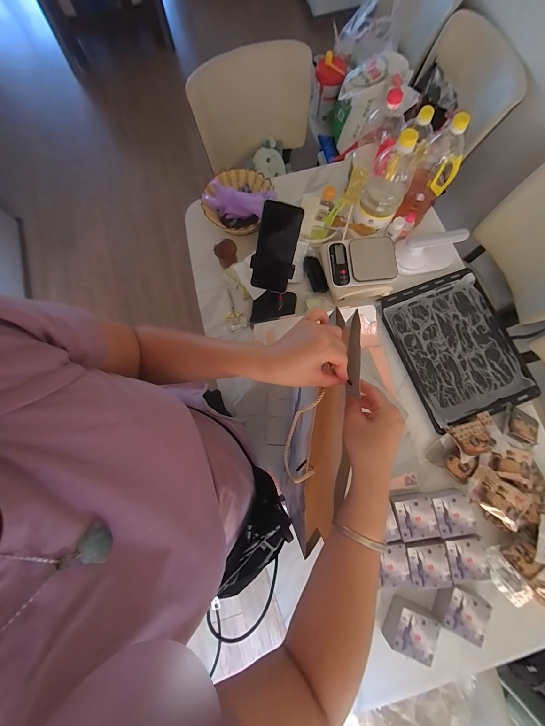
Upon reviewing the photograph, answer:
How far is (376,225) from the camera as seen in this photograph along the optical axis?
2.468 feet

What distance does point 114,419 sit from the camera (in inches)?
9.67

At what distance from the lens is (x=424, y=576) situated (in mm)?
606

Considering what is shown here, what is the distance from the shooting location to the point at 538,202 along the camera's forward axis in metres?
0.885

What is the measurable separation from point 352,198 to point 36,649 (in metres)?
1.013

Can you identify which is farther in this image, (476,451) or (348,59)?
(348,59)

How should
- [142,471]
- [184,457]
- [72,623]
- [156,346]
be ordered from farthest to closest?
1. [156,346]
2. [184,457]
3. [142,471]
4. [72,623]

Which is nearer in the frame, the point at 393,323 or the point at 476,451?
the point at 476,451

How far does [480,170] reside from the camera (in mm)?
1069

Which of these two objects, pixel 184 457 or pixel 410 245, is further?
pixel 410 245

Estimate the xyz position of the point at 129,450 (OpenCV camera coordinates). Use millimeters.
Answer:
(-126, 77, 247)

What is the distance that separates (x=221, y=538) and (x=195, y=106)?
1.221 metres

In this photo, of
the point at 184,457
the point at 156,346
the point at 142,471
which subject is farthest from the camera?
the point at 156,346

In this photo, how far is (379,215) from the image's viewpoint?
2.372ft

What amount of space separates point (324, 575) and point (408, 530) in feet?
1.365

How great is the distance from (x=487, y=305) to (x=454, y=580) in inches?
26.79

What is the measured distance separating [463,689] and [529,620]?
39.6 cm

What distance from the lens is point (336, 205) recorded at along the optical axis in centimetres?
78.1

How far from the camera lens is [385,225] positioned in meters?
0.761

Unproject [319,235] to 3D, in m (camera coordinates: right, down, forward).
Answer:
(0.130, -0.355, 0.782)

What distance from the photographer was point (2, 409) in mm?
186

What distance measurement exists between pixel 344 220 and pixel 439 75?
2.106ft

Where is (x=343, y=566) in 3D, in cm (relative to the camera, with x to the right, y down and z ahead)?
(7.6, 22.0, 30.4)
